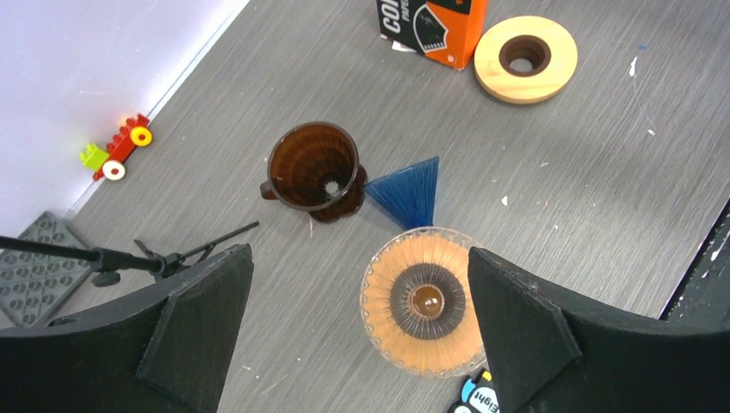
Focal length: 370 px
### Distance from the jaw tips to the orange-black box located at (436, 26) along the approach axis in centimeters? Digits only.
37.6

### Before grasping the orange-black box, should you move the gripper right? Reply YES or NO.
YES

